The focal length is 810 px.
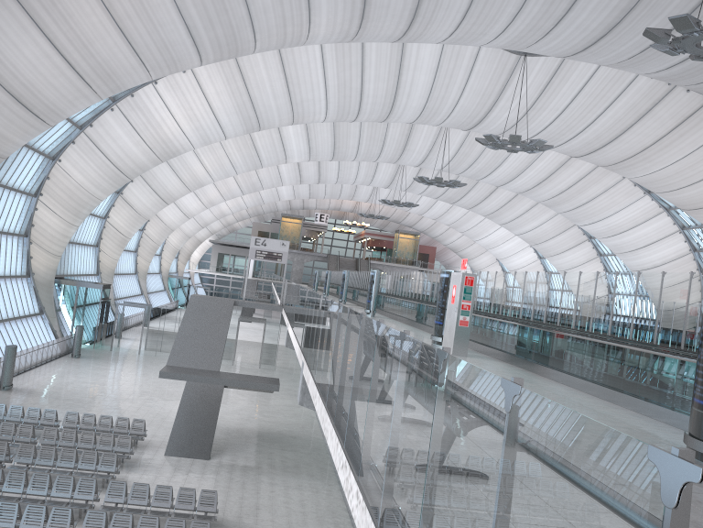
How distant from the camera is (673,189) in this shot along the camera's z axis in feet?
168

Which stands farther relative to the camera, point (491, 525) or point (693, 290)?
point (693, 290)

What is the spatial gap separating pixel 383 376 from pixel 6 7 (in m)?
24.1

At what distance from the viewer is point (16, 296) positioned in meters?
43.3

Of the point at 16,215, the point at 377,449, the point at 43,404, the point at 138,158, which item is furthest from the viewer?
the point at 138,158

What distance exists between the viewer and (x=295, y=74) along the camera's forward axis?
43760 mm

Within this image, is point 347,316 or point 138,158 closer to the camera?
point 347,316

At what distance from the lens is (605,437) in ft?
5.69

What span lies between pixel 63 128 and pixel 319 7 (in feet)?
59.4

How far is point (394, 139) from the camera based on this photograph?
63.9 m

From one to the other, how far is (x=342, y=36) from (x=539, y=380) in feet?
70.4

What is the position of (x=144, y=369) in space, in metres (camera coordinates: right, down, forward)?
(-11.40, 5.81, 44.74)

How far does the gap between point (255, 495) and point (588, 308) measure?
1086 cm

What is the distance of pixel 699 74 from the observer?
33423 millimetres

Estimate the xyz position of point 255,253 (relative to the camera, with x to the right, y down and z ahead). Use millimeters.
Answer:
(-3859, -425, 32802)

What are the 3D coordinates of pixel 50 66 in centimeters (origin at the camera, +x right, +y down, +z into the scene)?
(-1003, -658, 2719)

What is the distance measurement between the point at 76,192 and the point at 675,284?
3828 cm

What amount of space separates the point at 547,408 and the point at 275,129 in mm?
60932

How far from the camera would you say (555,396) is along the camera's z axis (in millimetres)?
12048

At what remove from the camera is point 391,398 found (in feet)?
14.6

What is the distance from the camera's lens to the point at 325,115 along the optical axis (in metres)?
48.8

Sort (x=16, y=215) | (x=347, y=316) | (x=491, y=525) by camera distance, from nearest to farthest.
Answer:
(x=491, y=525) < (x=347, y=316) < (x=16, y=215)

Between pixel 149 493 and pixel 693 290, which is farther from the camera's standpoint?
pixel 149 493
